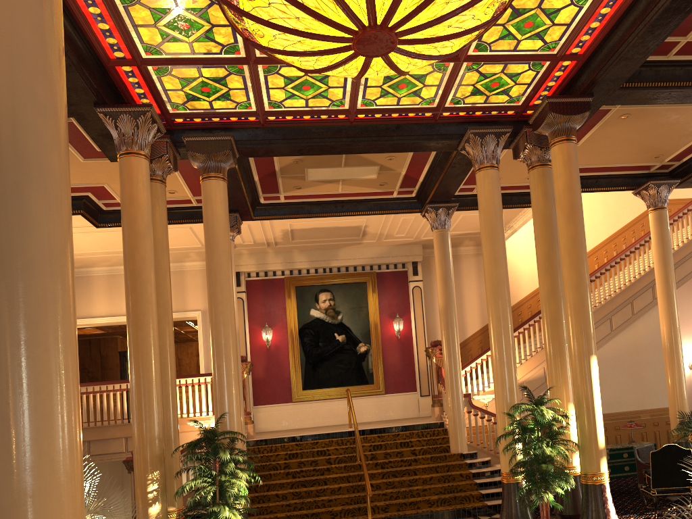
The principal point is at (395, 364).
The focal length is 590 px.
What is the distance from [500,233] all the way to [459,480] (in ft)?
15.2

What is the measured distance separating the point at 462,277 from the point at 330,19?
12.0 meters

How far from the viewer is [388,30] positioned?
5.53 metres

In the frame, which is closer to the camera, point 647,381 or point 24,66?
point 24,66

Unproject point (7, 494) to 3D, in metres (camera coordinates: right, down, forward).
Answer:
(-1.50, 0.51, 2.29)

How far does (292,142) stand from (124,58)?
249 cm

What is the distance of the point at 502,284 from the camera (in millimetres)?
8490

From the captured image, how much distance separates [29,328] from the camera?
7.73 feet

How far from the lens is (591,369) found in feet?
25.3

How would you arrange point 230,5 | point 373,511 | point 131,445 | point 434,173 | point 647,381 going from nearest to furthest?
point 230,5
point 373,511
point 434,173
point 131,445
point 647,381

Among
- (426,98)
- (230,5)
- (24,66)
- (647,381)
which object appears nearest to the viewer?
(24,66)

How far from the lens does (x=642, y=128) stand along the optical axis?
9.75 meters

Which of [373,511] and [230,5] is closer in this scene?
[230,5]

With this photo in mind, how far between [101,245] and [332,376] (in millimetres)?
6554

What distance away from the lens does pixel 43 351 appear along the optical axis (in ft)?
7.80

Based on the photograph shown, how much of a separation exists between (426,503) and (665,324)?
19.2 ft

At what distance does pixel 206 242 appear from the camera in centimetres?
804

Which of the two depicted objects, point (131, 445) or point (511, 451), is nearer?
point (511, 451)

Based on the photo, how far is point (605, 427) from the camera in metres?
13.4

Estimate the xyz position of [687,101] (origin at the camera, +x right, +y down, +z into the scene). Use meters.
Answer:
(4.10, -3.69, 8.25)

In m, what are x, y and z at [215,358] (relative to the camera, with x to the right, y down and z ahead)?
(-2.39, -0.08, 7.92)

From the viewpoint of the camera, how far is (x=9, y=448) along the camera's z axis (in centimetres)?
230

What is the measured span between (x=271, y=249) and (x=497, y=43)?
9619 millimetres
